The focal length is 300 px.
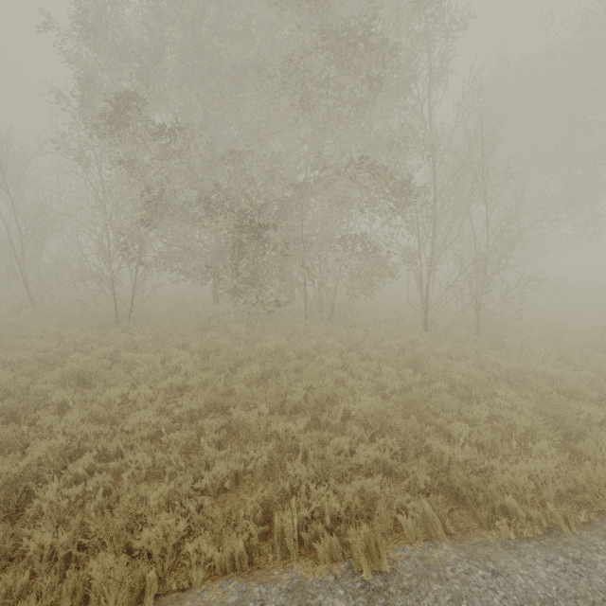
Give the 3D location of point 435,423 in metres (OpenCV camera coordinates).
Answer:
(2.81, 2.57, 6.45)

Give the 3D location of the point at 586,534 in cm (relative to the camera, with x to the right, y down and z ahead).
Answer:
(347, 283, 370)

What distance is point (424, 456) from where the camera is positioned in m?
5.22

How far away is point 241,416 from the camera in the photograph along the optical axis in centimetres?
590

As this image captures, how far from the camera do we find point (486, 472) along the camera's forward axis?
16.9ft

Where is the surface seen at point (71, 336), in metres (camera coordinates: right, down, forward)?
(-8.40, 1.22, 10.99)

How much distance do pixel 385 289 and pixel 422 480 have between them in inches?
656

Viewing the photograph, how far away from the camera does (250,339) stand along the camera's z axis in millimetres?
10914

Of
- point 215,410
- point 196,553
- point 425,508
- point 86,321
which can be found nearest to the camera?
point 196,553

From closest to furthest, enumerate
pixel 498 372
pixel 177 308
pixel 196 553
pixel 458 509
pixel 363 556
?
pixel 363 556 → pixel 196 553 → pixel 458 509 → pixel 498 372 → pixel 177 308

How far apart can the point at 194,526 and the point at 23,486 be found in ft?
9.19

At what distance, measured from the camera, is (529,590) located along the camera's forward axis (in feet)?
9.93

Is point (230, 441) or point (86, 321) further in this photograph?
point (86, 321)

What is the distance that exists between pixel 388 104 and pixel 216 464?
13042 millimetres

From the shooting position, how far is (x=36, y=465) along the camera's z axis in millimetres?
5043

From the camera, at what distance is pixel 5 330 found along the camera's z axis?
1118 centimetres

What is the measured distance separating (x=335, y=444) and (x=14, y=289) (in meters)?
24.9

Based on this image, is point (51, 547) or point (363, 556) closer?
point (363, 556)

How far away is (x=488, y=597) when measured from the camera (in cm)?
296

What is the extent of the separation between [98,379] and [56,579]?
461cm

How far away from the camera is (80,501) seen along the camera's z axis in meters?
4.36

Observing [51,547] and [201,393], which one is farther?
[201,393]

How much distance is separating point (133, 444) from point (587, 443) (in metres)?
8.31
